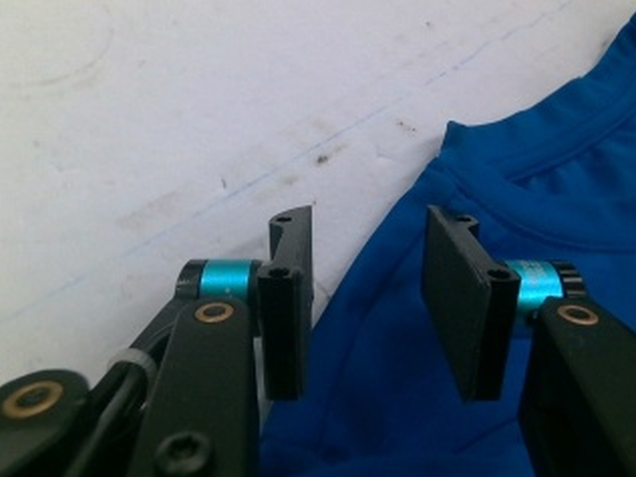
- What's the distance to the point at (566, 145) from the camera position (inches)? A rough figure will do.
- About 6 inches.
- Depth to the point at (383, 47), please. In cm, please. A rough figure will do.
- About 16 centimetres.
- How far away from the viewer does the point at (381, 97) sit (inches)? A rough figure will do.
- About 6 inches.
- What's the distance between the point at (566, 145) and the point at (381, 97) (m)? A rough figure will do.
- About 0.06 metres.
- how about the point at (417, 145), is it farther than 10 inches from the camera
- No.
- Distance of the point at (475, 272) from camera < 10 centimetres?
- Yes.
